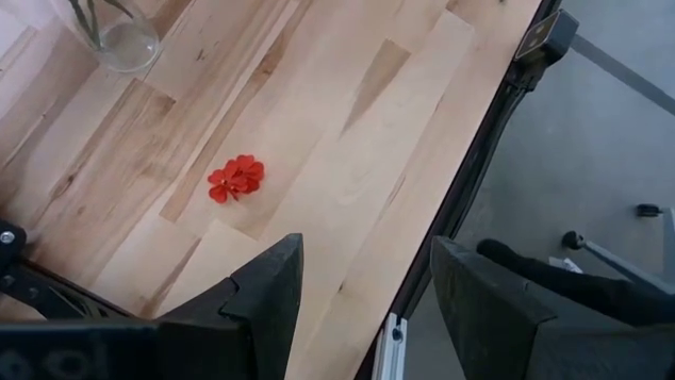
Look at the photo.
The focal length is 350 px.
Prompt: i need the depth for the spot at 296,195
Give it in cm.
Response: around 33.0 cm

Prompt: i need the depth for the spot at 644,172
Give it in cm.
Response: around 137.4 cm

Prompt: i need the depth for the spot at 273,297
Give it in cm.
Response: around 7.5 cm

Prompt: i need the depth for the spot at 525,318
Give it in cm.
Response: around 6.2 cm

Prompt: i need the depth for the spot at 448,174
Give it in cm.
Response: around 35.6 cm

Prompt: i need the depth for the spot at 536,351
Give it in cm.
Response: around 6.0 cm

